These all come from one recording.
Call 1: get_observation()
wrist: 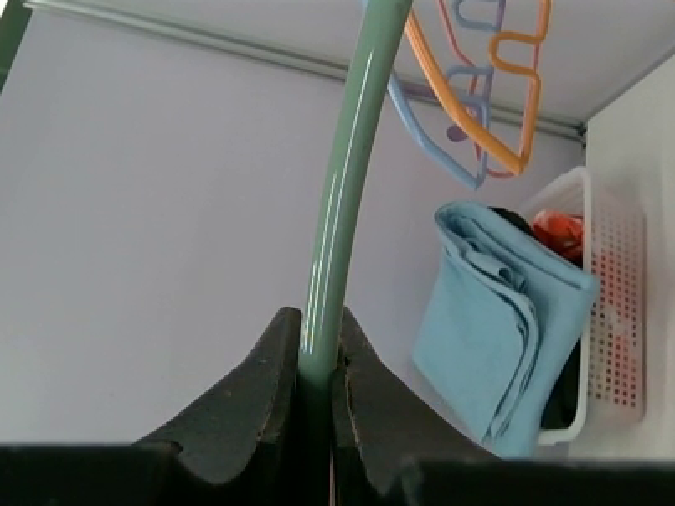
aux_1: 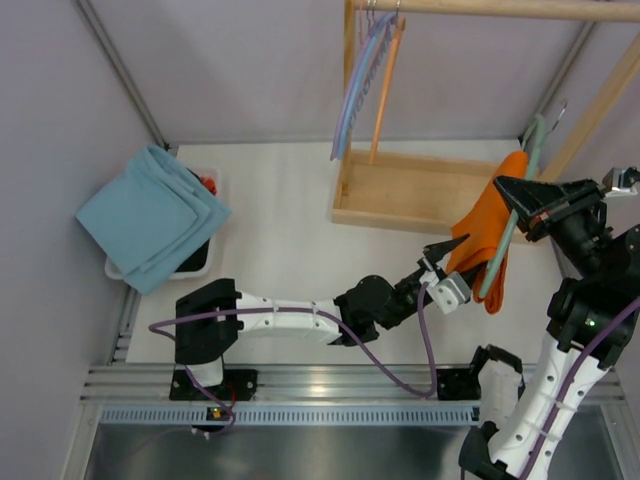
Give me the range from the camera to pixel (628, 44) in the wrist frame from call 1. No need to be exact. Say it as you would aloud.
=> nine hundred thirteen millimetres
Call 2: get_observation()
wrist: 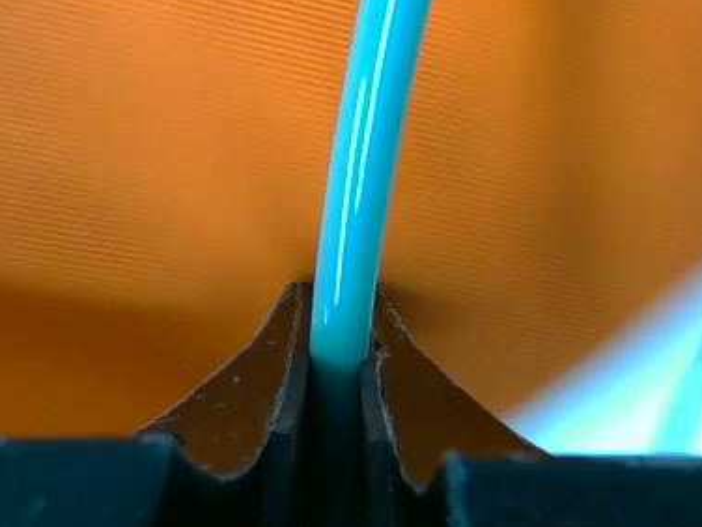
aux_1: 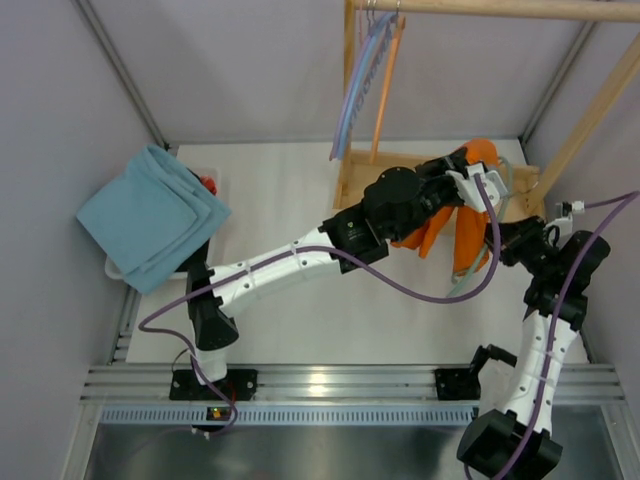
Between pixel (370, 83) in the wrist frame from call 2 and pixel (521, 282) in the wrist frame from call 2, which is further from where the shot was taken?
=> pixel (521, 282) in the wrist frame from call 2
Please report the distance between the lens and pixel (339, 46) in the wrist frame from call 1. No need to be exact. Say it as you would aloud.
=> one thousand twenty-seven millimetres
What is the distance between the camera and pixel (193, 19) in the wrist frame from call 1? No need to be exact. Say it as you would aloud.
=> one thousand twenty-five millimetres
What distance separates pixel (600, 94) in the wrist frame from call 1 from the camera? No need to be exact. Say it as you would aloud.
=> one thousand thirty-five millimetres
